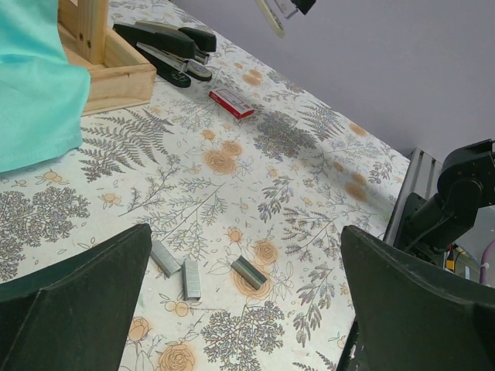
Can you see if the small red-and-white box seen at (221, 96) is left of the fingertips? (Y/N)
Y
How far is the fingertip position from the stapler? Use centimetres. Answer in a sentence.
The straight-line distance between the gripper tips and the stapler is 44.1 centimeters.
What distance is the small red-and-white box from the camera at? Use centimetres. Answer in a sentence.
In camera coordinates, the small red-and-white box has a depth of 54.5 centimeters.
